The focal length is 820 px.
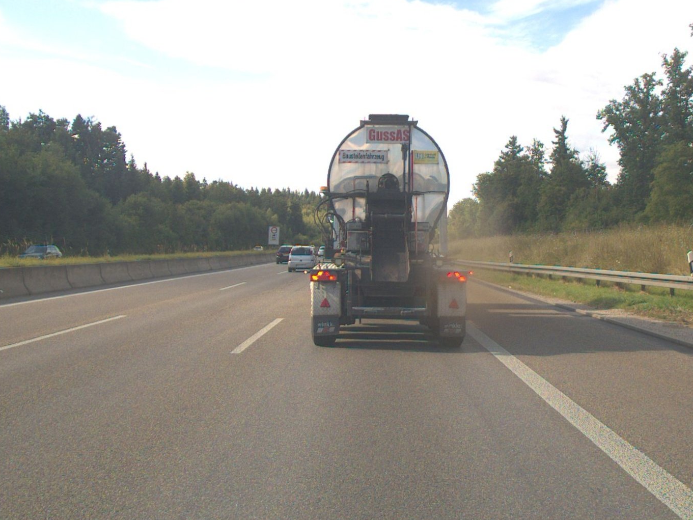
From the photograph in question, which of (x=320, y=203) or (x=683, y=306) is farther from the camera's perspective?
(x=683, y=306)

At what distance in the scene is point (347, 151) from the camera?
13185 millimetres

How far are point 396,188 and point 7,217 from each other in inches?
2636

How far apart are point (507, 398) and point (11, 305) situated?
52.8ft

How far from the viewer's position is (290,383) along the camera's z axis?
30.7 feet

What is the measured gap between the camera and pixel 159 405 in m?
8.04

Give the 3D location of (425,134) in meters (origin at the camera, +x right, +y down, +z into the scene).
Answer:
(1.26, -1.91, 13.07)

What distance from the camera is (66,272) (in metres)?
28.4

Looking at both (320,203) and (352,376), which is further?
(320,203)

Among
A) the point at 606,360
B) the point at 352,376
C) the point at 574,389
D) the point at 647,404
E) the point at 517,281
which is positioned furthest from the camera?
the point at 517,281

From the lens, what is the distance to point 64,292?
26.5 m

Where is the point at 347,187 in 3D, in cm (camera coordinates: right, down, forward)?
(2, -110, 1314)

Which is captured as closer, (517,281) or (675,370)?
(675,370)

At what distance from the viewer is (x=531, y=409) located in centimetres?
791

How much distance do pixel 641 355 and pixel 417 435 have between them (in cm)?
663

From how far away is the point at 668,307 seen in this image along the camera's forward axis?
1894cm

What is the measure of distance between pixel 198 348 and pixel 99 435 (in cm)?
575

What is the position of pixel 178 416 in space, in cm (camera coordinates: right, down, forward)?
(-148, 132, 736)

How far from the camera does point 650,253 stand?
28.8m

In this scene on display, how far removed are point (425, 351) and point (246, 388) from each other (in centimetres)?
414

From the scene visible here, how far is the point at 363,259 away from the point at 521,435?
6.12 meters

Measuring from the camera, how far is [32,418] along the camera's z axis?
24.3ft

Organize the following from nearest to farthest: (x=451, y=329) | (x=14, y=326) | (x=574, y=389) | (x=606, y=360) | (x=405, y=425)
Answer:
(x=405, y=425) < (x=574, y=389) < (x=606, y=360) < (x=451, y=329) < (x=14, y=326)
